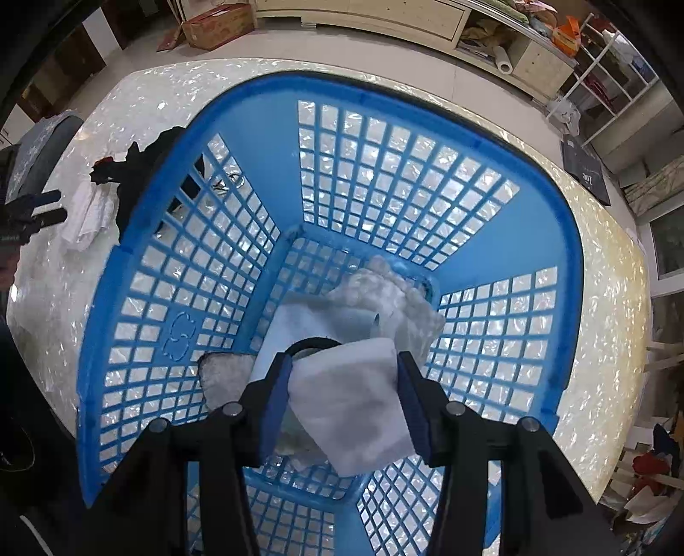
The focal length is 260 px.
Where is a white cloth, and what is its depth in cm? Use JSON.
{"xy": [407, 319], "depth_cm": 17.5}
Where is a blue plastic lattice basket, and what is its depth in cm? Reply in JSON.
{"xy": [324, 174], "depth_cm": 14.4}
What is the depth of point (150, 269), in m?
0.090
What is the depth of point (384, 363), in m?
0.108
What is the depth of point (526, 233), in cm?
10.1
